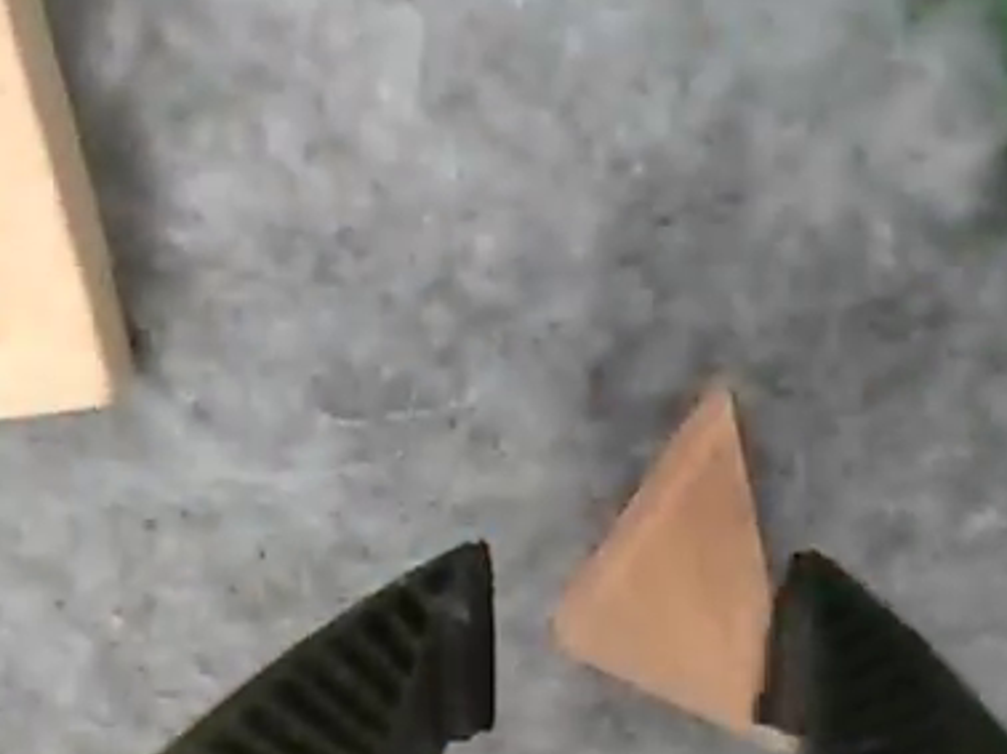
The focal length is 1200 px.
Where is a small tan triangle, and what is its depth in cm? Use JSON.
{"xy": [667, 608], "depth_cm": 13.3}
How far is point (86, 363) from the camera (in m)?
0.123
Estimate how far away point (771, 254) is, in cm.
12.8
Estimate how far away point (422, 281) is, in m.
0.128
